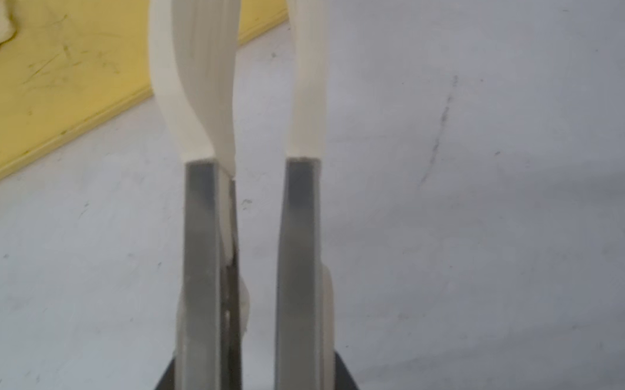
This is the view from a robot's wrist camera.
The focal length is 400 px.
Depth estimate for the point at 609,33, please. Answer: 22.2 centimetres.
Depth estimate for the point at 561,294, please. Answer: 19.2 centimetres.
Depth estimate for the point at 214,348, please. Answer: 6.9 centimetres.
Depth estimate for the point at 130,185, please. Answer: 17.9 centimetres.
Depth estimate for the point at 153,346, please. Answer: 16.8 centimetres.
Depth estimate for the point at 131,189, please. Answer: 17.9 centimetres.
